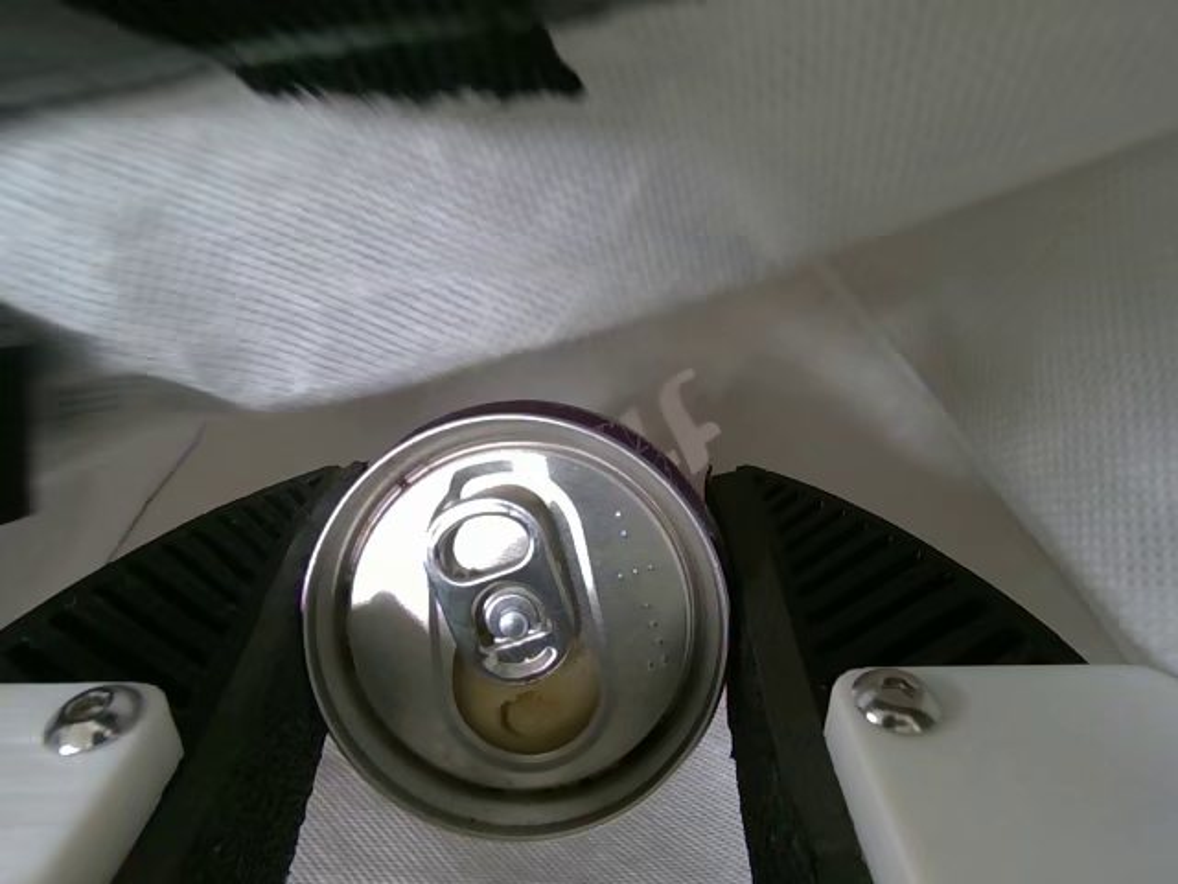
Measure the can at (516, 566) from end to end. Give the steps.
Actual size ≈ 5.5 cm
Edge pixels: (516, 404), (516, 837)
Size in the image = 837 - 404 = 433 px
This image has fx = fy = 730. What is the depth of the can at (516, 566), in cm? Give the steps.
Distance = focal length · actual size / size in the image = 730 · 5.5 / 433 = 9.3 cm
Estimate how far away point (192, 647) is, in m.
0.08
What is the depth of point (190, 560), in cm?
8.9
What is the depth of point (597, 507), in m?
0.09
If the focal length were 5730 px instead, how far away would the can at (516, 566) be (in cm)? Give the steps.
Distance = focal length · actual size / size in the image = 5730 · 5.5 / 433 = 72.8 cm
